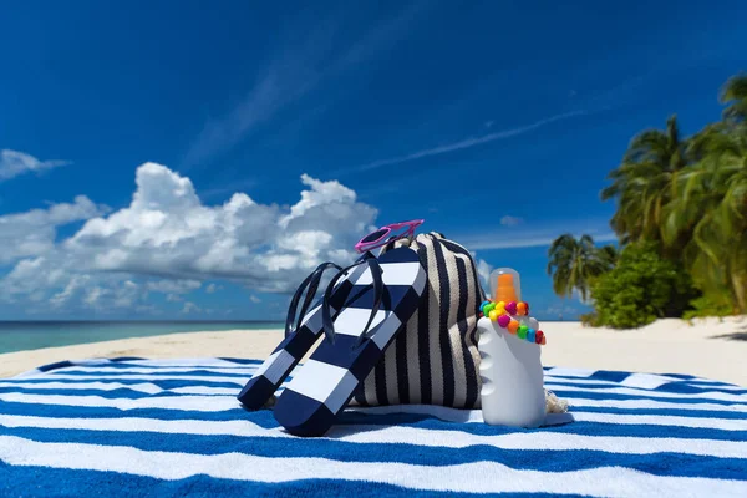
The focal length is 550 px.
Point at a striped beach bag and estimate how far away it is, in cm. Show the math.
Pixel: (433, 335)
Edges: (416, 404), (456, 243)
Apparent span = sqrt((456 - 416)^2 + (404 - 243)^2) = 166 px
Real span ≈ 20.7 cm
Distance = focal length * real span / apparent span = 550 * 20.7 / 166 = 68.6 cm
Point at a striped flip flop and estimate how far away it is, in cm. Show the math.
Pixel: (351, 342)
Edges: (291, 432), (416, 253)
Apparent span = sqrt((416 - 291)^2 + (432 - 253)^2) = 218 px
Real span ≈ 24.5 cm
Distance = focal length * real span / apparent span = 550 * 24.5 / 218 = 61.8 cm
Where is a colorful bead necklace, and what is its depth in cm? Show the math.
Pixel: (509, 321)
Edges: (484, 301), (545, 341)
Apparent span = sqrt((545 - 484)^2 + (341 - 301)^2) = 73 px
Real span ≈ 8.0 cm
Distance = focal length * real span / apparent span = 550 * 8.0 / 73 = 60.3 cm
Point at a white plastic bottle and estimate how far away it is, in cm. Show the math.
Pixel: (509, 365)
Edges: (499, 269), (516, 426)
Apparent span = sqrt((516 - 499)^2 + (426 - 269)^2) = 158 px
Real span ≈ 17.4 cm
Distance = focal length * real span / apparent span = 550 * 17.4 / 158 = 60.6 cm
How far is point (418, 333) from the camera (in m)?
0.683
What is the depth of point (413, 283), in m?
0.654
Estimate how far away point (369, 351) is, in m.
0.605
